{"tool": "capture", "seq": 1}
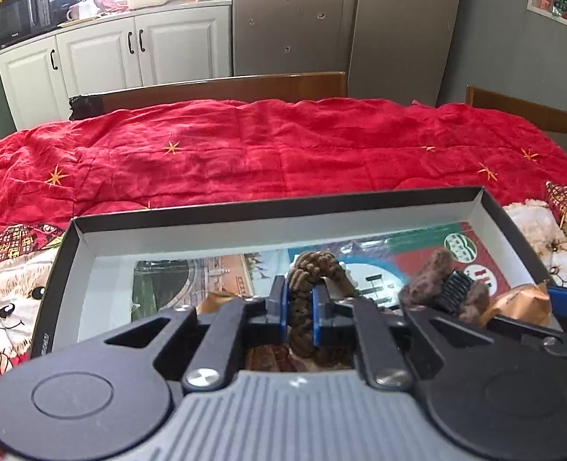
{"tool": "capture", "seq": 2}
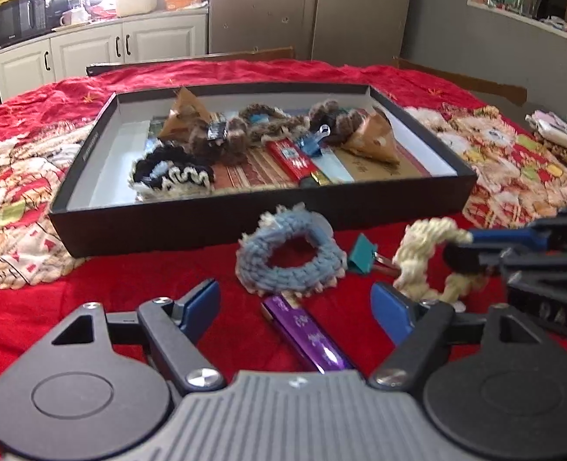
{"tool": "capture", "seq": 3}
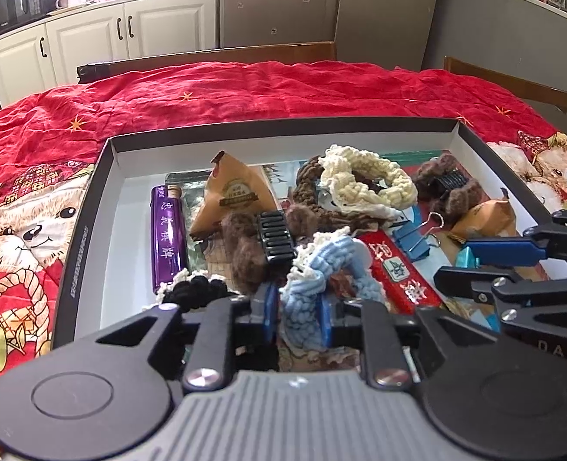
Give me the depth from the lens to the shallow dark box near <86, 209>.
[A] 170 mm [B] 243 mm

A

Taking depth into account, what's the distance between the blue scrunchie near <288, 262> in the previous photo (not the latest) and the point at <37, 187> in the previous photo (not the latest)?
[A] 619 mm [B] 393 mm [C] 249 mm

C

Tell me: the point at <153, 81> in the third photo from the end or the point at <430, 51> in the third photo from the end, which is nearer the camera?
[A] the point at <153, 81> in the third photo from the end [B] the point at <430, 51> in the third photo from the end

B

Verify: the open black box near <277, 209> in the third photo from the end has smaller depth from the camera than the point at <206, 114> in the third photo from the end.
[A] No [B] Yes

B

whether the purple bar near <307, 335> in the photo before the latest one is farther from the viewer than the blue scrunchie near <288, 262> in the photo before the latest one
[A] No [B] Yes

A

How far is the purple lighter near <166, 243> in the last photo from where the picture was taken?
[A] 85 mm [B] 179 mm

B

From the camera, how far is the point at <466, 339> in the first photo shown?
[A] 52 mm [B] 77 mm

B

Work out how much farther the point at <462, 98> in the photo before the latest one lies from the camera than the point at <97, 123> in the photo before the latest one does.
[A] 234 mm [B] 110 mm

A

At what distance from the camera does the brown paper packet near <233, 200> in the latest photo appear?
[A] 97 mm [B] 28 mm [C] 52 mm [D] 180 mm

D

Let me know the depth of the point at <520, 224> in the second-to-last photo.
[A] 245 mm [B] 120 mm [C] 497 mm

A

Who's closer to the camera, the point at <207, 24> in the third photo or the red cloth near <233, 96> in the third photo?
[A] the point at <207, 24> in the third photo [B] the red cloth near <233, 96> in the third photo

B

